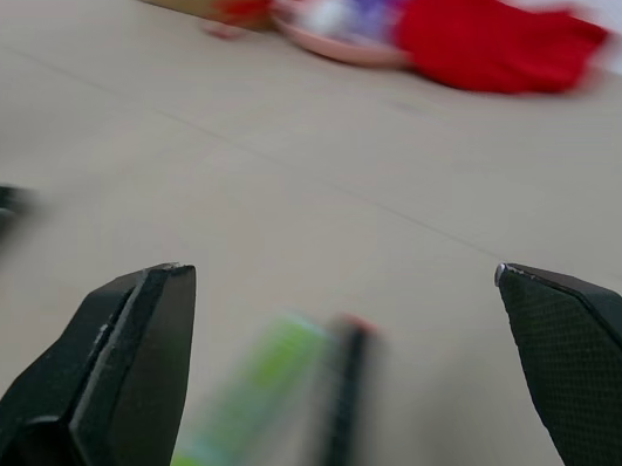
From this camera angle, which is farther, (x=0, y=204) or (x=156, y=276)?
(x=0, y=204)

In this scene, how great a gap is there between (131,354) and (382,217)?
0.749 feet

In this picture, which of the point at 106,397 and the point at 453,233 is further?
the point at 453,233

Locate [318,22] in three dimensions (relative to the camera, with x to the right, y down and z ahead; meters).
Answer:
(0.007, -0.223, 0.490)

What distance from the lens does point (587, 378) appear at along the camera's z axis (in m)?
0.073

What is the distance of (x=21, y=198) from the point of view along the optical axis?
0.251 meters

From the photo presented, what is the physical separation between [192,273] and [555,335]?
7.0cm

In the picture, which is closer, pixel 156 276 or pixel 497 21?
pixel 156 276

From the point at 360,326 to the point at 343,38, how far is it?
390 millimetres

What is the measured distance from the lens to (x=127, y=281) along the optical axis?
0.077 meters

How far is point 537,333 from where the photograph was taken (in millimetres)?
89

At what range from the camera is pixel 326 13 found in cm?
49.0

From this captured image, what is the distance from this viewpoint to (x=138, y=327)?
0.067 metres

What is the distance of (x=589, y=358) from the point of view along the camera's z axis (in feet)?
0.239

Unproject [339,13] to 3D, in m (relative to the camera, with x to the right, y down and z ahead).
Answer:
(0.029, -0.236, 0.496)

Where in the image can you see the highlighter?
[245,417]

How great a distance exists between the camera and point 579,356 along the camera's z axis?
7.5 centimetres
